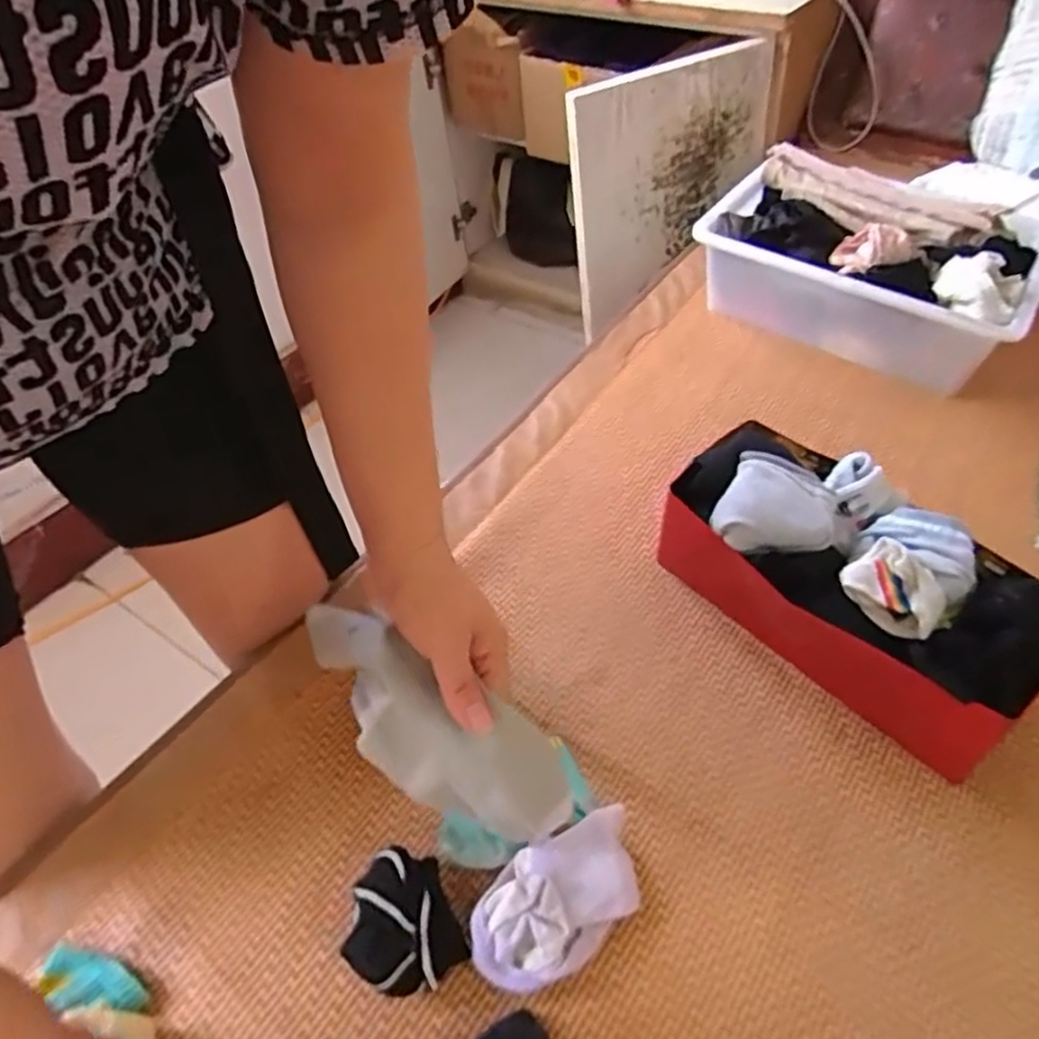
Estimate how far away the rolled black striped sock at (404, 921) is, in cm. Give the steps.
Endpoints: (400, 846), (400, 997)
True size ≈ 9.1 cm
Size in pixels = 997 − 846 = 151 px
Focal length ≈ 710 px
Distance = focal length × true size ÷ size in pixels = 710 × 9.1 ÷ 151 = 42.8 cm
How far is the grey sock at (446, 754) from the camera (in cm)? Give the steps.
Endpoints: (305, 625), (572, 806)
True size ≈ 19.2 cm
Size in pixels = √((572 − 305)² + (806 − 625)²) = 323 px
Distance = focal length × true size ÷ size in pixels = 710 × 19.2 ÷ 323 = 42.2 cm
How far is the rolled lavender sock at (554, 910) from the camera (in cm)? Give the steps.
Endpoints: (471, 953), (634, 865)
True size ≈ 11.3 cm
Size in pixels = √((634 − 471)² + (953 − 865)²) = 185 px
Distance = focal length × true size ÷ size in pixels = 710 × 11.3 ÷ 185 = 43.4 cm
